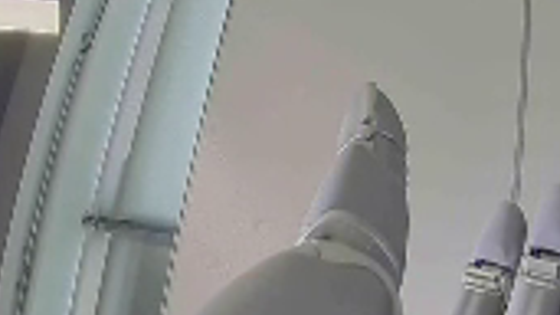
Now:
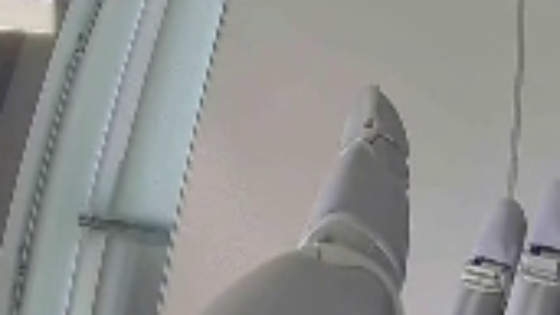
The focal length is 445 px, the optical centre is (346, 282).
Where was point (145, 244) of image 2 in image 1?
[149, 244]
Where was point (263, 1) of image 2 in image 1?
[268, 2]
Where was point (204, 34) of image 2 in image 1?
[208, 35]
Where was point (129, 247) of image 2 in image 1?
[133, 247]
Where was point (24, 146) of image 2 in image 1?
[28, 145]
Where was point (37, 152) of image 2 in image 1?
[42, 151]
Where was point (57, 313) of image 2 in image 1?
[60, 312]
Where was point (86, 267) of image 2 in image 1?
[90, 268]
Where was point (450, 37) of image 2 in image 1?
[453, 40]
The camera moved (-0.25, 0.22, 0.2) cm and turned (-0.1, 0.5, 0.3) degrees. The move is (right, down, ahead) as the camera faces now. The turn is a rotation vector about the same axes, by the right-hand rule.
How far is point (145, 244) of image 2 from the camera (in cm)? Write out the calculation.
In image 1: (149, 244)
Lens distortion: too large to triangulate
Depth by eye ≈ 194.6 cm
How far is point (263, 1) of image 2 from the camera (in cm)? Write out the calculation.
In image 1: (268, 2)
Lens distortion: too large to triangulate
Depth by eye ≈ 125.6 cm
